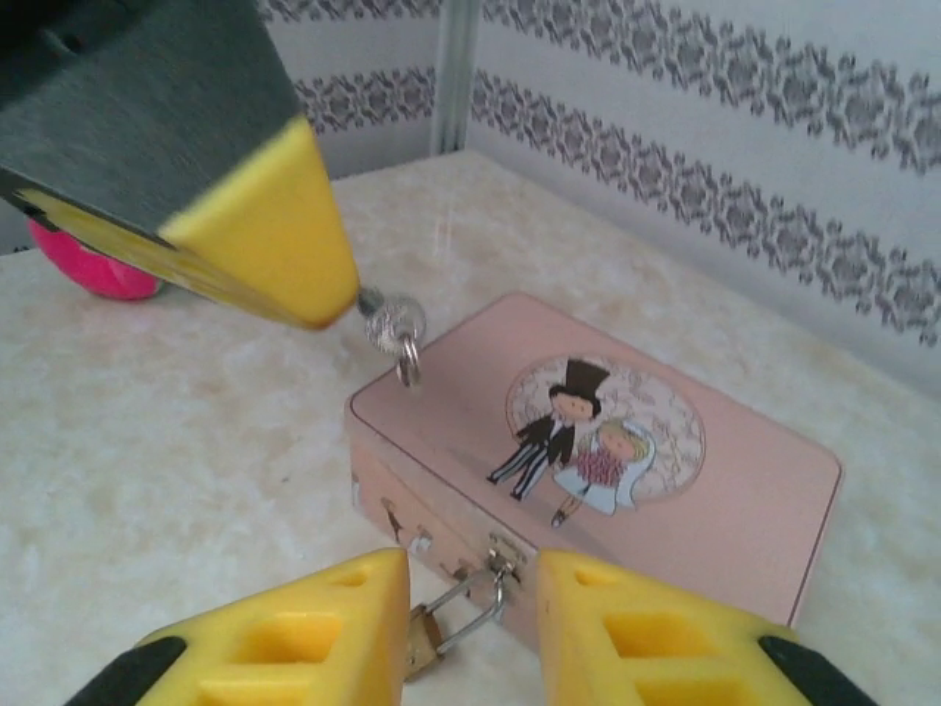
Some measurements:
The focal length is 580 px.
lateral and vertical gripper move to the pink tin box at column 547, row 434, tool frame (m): 0.043 to the right, 0.107 down
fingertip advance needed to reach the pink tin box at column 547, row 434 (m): 0.205
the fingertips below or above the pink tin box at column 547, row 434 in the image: below
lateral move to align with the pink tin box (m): 0.043 to the right
